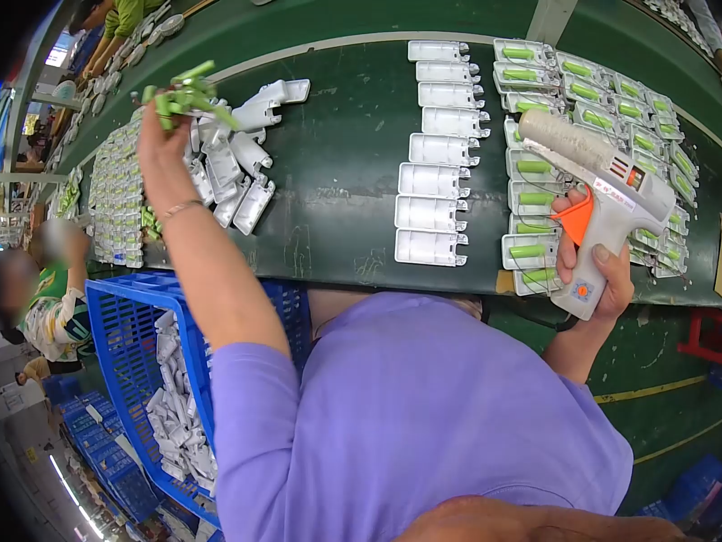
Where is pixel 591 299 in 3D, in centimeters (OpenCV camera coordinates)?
(21.2, 2.5, 19.1)

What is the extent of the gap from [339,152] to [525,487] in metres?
0.436

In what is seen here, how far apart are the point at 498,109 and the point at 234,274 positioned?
0.397m

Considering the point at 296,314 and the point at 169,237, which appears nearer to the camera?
the point at 169,237

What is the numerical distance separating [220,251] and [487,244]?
0.323m

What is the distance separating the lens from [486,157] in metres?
0.327

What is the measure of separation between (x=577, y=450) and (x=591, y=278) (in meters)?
0.153

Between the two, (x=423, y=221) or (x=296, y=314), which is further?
(x=296, y=314)

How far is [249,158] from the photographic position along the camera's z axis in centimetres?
39.9

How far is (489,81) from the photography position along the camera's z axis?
30.4 cm

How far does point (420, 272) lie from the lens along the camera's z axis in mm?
369

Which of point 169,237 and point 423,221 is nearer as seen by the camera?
point 169,237

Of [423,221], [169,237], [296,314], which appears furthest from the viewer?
[296,314]

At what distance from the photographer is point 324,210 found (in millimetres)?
396

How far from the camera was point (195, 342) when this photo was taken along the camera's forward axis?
296 mm

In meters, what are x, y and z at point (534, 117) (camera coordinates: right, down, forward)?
(0.155, -0.144, 0.189)

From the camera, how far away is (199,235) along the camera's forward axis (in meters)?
0.243

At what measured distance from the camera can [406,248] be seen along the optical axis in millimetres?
365

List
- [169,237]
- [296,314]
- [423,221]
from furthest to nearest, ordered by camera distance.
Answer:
[296,314], [423,221], [169,237]

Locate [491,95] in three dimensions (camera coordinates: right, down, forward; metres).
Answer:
(0.181, -0.256, 0.310)

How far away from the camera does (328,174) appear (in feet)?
1.281

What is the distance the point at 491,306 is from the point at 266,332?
39.4 centimetres

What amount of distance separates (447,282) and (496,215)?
115mm
